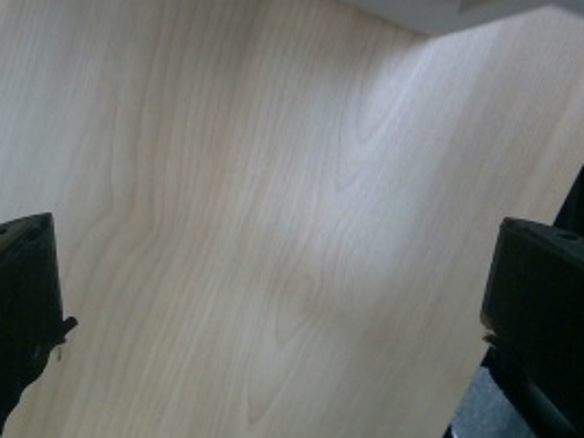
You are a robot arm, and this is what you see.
Can you tell if the surface at [480, 282] is more than 20 inches away from the camera?
A. Yes B. No
B
I want to know how far the surface at [415, 83] is from the camera.
A. 25.3 inches B. 16.3 inches C. 10.5 inches D. 39.2 inches
C
Which is farther out, the surface at [209, 14] or the surface at [252, 304]?
A. the surface at [209, 14] B. the surface at [252, 304]
B
What is the distance between the camera and the surface at [68, 345]?
A. 5.1 inches B. 10.4 inches C. 21.5 inches D. 44.1 inches
B
